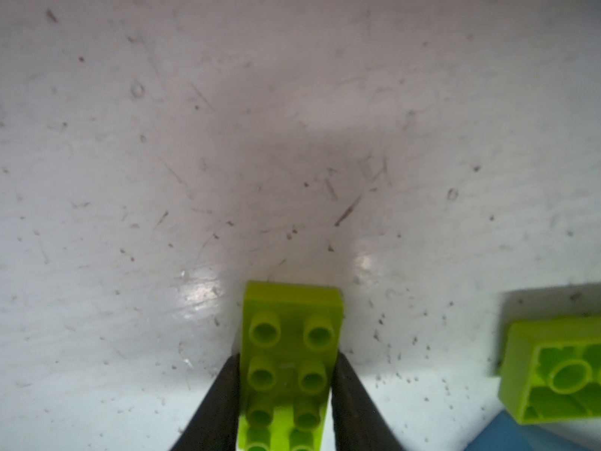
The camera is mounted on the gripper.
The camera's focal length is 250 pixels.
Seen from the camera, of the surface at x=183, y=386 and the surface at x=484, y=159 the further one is the surface at x=183, y=386.
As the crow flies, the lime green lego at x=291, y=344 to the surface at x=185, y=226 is 48 millimeters.
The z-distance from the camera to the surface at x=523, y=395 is 89 millimeters.
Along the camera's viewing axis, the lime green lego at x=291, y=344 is 81 millimeters out.
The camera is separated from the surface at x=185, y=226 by 78 millimeters.
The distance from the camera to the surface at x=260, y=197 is 76 millimeters.
